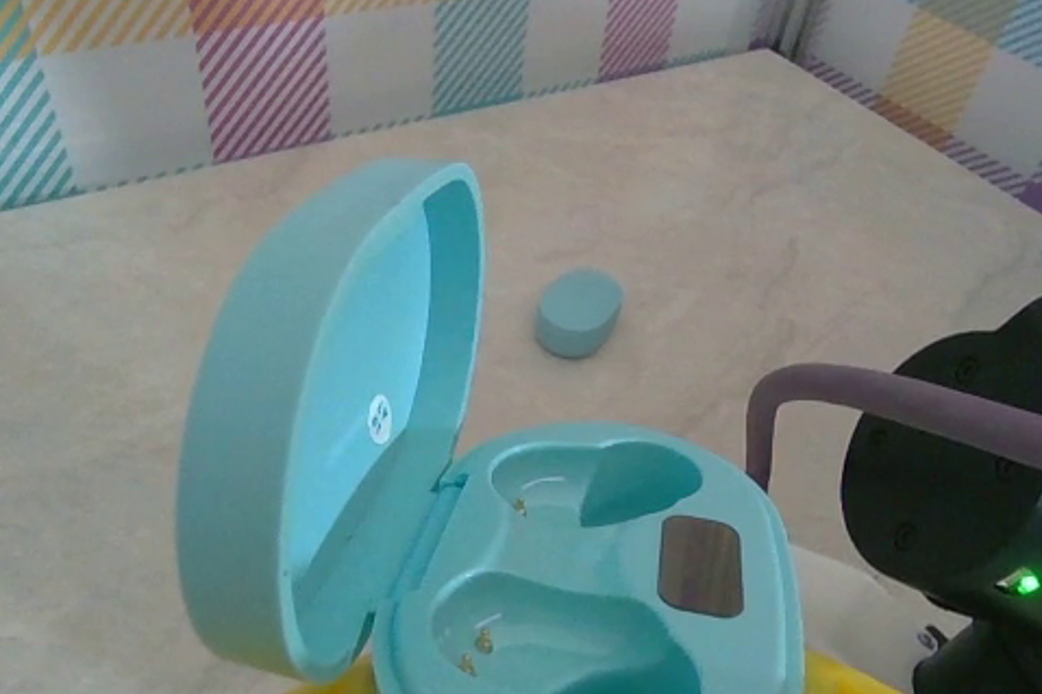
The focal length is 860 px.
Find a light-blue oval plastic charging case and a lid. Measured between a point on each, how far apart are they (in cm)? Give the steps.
Light-blue oval plastic charging case: pixel (575, 592), depth ≈ 8.5 cm
Lid: pixel (338, 418), depth ≈ 9.3 cm
Gap in the image plane ≈ 3.1 cm
Depth gap = 9.3 - 8.5 = 0.8 cm
Distance = √(gap in the image plane² + depth gap²) = √(3.1² + 0.8²) = 3.2 cm
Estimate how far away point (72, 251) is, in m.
0.483
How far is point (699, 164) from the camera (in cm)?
67.0
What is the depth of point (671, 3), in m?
0.781
